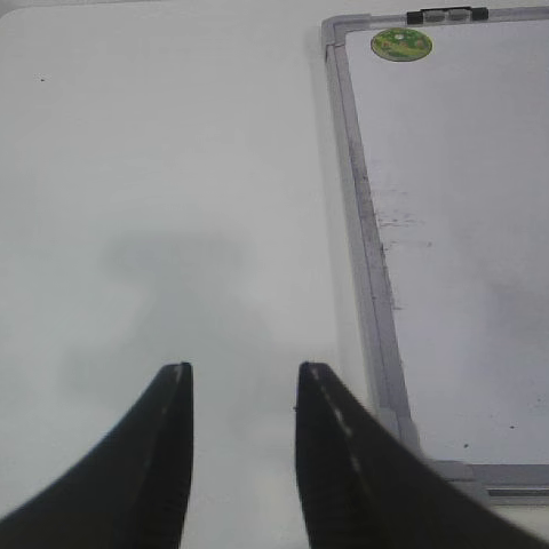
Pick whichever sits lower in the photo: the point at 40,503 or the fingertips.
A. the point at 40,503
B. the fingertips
A
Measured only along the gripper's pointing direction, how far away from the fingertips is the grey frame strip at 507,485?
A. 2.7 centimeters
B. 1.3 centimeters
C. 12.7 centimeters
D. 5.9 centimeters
C
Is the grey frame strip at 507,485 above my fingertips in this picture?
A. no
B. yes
A
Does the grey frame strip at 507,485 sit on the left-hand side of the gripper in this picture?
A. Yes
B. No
B
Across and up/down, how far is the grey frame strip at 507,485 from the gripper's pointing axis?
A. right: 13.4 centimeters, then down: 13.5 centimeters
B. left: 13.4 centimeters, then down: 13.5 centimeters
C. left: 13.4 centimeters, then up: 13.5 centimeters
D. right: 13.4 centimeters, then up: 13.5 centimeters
A
